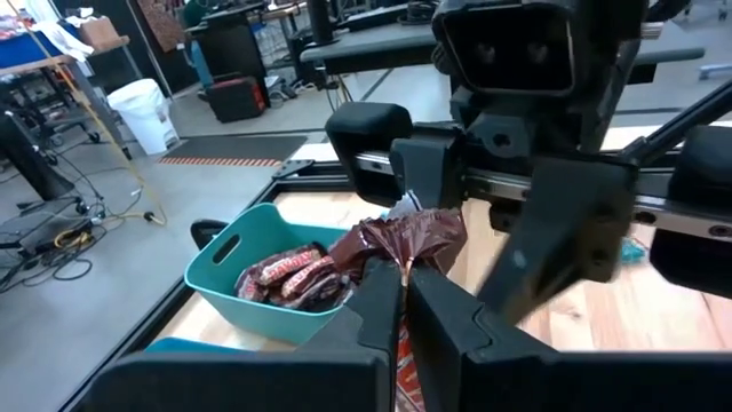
If I drew a straight line from the brown bar at pixel column 403, row 243 to the spot at column 292, row 267, how long would it be?
Options: 330 millimeters | 171 millimeters | 638 millimeters
330 millimeters
Assess if the spot at column 58, row 310 is at a larger distance from the camera than the brown bar at pixel column 403, row 243.
Options: No | Yes
Yes
Distance between the spot at column 58, row 310 and the spot at column 137, row 264 please
Options: 686 millimeters | 413 millimeters
413 millimeters
